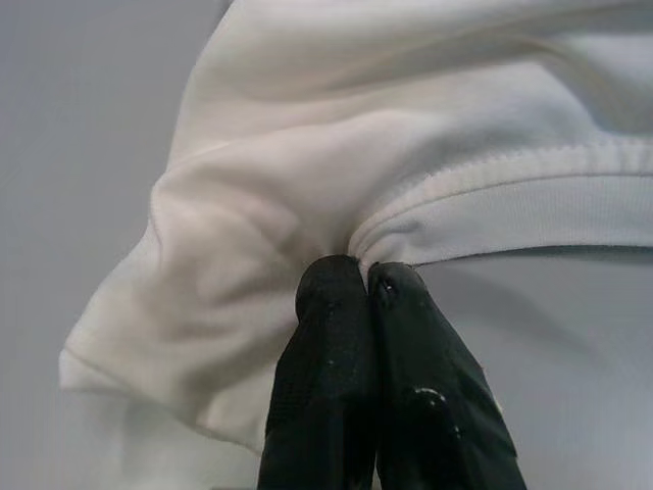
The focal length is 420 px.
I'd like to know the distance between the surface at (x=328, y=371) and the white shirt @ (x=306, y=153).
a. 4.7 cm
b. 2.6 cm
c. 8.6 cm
a
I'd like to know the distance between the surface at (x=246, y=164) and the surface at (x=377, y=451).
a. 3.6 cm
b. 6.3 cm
b
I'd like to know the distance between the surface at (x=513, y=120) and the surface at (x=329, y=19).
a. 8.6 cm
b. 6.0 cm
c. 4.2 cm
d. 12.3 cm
c
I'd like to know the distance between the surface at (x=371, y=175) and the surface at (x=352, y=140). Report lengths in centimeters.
0.8 cm
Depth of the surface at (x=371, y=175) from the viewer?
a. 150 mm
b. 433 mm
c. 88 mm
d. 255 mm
c
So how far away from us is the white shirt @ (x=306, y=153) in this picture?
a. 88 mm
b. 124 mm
a
